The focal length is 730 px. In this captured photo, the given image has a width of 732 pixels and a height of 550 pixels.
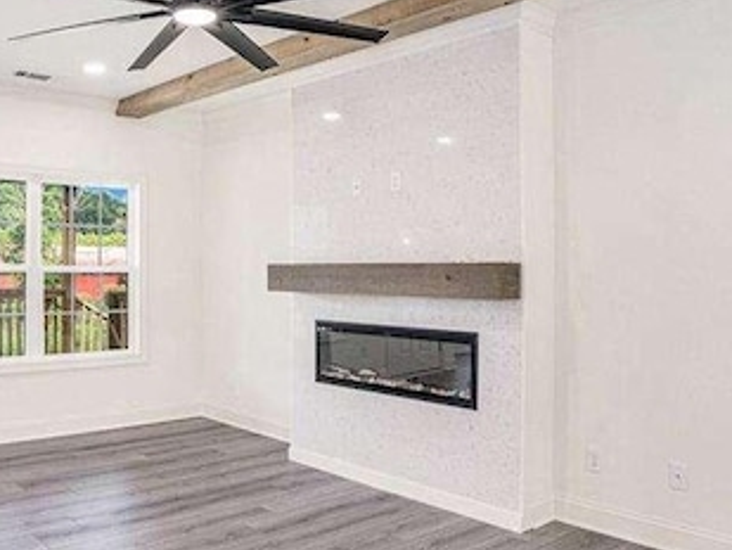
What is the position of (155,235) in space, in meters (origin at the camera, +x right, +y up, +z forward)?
(-1.90, 0.35, 6.32)

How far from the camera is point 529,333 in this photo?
164 inches

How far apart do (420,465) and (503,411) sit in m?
0.69

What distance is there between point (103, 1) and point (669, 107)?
2.94m

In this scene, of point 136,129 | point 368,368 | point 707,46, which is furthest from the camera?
point 136,129

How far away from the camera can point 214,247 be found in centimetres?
659

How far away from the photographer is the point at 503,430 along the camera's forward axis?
420cm

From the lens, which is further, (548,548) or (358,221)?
(358,221)

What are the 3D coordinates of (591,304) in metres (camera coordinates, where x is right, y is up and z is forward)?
(1.18, -0.16, 4.23)

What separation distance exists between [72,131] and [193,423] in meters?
2.73

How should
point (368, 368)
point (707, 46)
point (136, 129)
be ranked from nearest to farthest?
point (707, 46), point (368, 368), point (136, 129)

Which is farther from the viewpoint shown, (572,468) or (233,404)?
(233,404)

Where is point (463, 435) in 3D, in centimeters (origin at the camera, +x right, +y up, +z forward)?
(53, -92, 436)

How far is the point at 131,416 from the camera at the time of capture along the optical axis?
6117mm

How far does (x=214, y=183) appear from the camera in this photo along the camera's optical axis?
6588 millimetres

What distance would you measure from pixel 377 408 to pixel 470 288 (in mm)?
1119

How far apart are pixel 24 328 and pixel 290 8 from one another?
340cm

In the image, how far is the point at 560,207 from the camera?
14.2 ft

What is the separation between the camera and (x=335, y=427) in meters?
5.07

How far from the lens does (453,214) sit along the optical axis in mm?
4457

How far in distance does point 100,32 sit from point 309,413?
292 centimetres

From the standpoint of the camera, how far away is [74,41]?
4319mm

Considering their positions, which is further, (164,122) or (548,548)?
(164,122)
